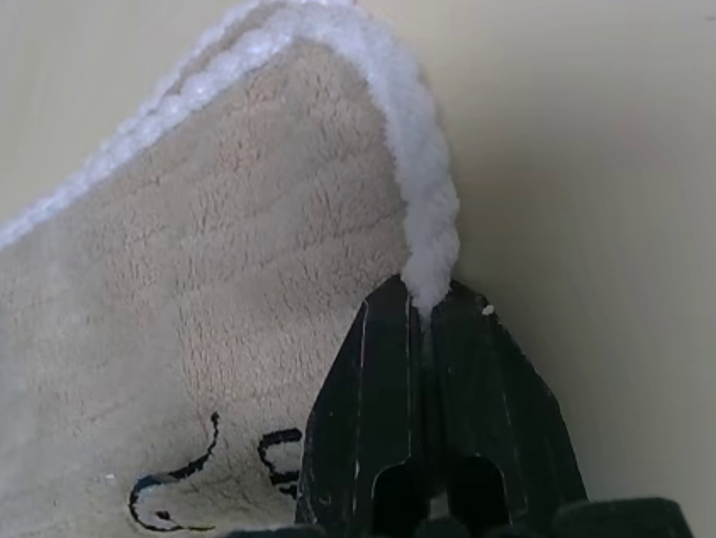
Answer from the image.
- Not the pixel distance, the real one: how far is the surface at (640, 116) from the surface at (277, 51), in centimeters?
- 7.1cm
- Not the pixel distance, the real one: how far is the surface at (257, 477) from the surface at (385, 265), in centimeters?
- 5.2cm
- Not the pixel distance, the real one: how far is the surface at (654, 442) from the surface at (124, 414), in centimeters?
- 11.0cm
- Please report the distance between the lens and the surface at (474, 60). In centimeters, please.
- 12.1cm
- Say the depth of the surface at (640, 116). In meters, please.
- 0.104m
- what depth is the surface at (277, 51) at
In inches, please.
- 5.3in
